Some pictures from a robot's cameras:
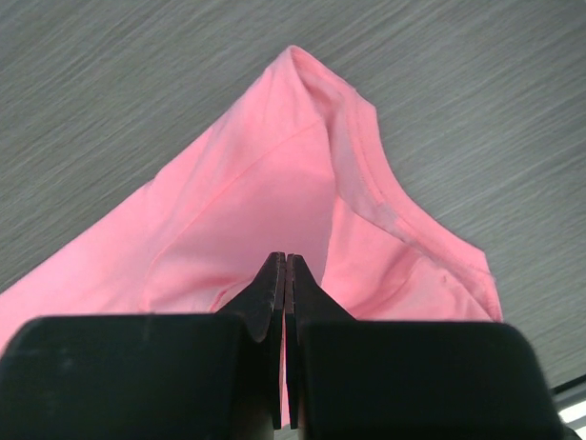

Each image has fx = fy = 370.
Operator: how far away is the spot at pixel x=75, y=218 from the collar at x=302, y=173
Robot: 197 mm
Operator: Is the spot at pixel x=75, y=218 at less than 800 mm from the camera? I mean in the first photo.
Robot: Yep
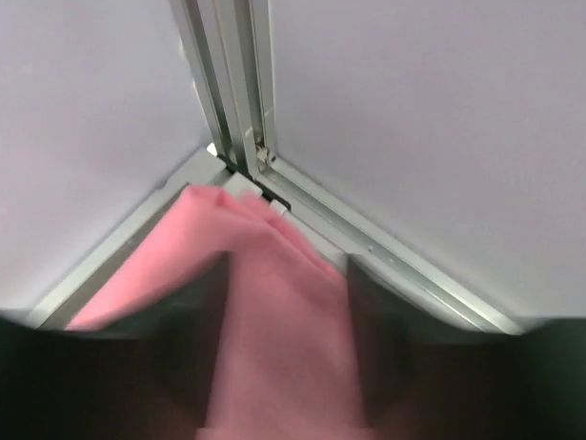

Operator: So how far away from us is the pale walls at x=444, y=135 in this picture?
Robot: 139 mm
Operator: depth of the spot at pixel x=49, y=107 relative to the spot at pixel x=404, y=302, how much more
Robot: 38 mm
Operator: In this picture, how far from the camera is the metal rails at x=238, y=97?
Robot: 196 mm
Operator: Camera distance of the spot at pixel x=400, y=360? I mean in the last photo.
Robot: 66 mm
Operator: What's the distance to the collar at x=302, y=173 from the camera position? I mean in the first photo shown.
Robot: 275 mm
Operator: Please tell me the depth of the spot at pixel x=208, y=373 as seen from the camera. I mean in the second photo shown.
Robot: 101 mm
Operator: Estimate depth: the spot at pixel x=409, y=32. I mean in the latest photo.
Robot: 118 mm
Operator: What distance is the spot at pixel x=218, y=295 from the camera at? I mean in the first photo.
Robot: 288 mm
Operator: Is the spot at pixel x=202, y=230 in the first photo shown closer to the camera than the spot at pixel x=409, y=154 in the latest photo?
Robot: Nope
